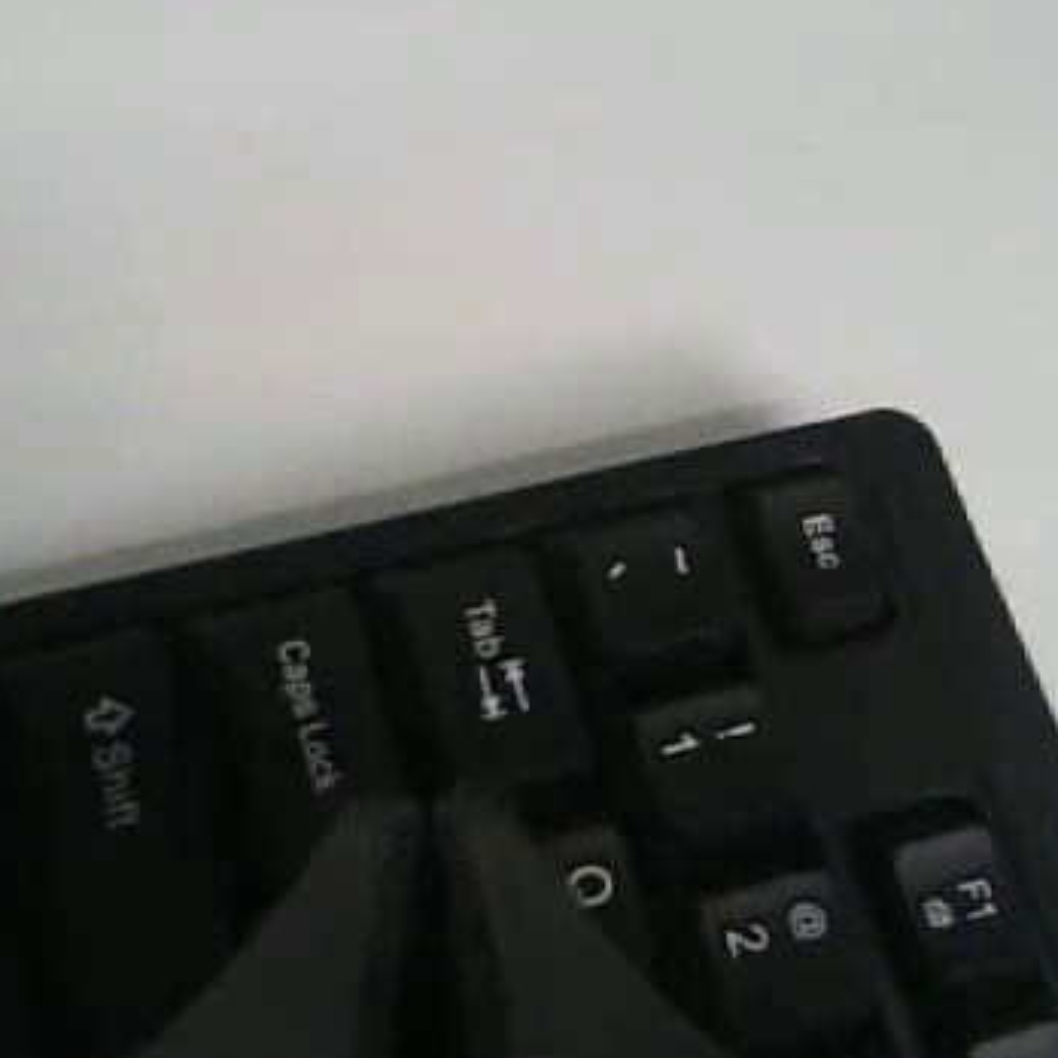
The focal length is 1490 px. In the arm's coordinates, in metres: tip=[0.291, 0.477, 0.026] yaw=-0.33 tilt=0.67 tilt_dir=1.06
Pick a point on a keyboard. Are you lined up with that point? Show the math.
Keyboard: at (196, 737)
Spot straight below the gripper: (364, 984)
Offset right in the image: about -0.019 m
Offset up in the image: about 0.022 m
Image right, in the arm's axes = (cos(yaw), sin(yaw)) = (cos(-0.33), sin(-0.33)) = (0.946, -0.324)
Image up, in the arm's axes = (-sin(yaw), cos(yaw)) = (0.324, 0.946)
Move = offset right * image right + offset up * image up = -0.019 * (0.946, -0.324) + 0.022 * (0.324, 0.946) = (-0.011, 0.027) m
New position = tip + move = (0.291, 0.477) + (-0.011, 0.027) = (0.280, 0.504) m
Distance to move = sqrt((-0.011)^2 + 0.027^2) = 0.029 m
Lined up (within 0.02 m)? 0.029 >= 0.02, so no
